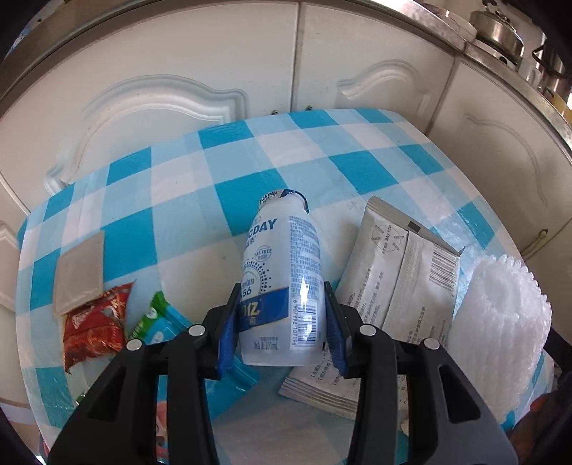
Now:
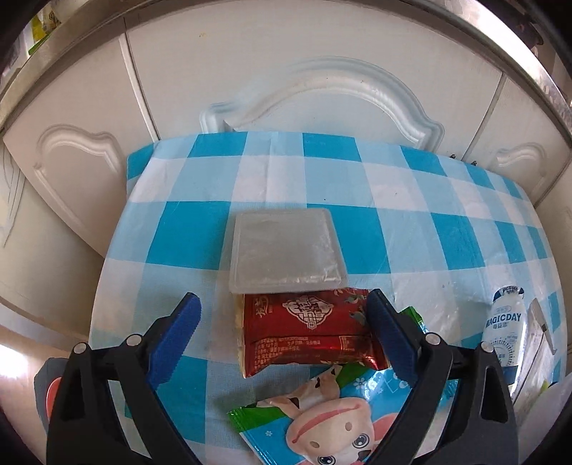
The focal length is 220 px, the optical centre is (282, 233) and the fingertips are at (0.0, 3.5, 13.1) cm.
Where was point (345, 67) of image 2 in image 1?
[119, 91]
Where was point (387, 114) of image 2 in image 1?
[173, 110]
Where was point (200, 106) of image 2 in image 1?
[40, 176]
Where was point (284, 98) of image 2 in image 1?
[86, 143]
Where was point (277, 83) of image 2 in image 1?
[77, 134]
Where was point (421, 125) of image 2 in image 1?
[218, 101]
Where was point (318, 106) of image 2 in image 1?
[113, 136]
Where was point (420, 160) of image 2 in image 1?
[220, 134]
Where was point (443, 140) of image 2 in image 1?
[251, 103]
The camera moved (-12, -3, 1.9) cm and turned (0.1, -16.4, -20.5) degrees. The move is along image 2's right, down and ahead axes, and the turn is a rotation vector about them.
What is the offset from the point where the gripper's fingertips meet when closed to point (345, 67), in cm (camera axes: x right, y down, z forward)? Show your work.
Match in image 1: (119, 91)
Lens distortion: too large to triangulate
Estimated depth ≈ 15.2 cm
Right of the camera ≈ 5.7 cm
Down from the camera ≈ -15.2 cm
Offset = (right, down, depth) − fingertips = (5.7, -15.2, 15.2) − (0.0, 3.5, 13.1) = (5.7, -18.7, 2.1) cm
If I closed now, would that point be between the fingertips? no
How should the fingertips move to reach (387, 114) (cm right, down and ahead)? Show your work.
Match in image 1: (173, 110)
Lens distortion: too large to triangulate
Estimated depth ≈ 19.1 cm
Right of the camera ≈ 11.3 cm
Down from the camera ≈ -12.7 cm
Offset = (right, down, depth) − fingertips = (11.3, -12.7, 19.1) − (0.0, 3.5, 13.1) = (11.3, -16.2, 6.0) cm
If I closed now, would that point be between the fingertips? no
